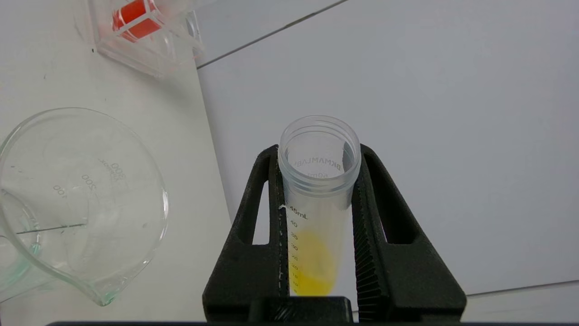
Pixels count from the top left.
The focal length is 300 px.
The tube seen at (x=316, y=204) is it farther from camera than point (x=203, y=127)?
no
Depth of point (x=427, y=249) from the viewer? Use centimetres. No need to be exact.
8 cm
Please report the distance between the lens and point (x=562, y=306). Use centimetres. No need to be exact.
31 cm
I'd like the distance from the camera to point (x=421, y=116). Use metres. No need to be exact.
0.36 m
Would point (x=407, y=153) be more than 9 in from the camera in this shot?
yes
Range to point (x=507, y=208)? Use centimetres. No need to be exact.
32 cm
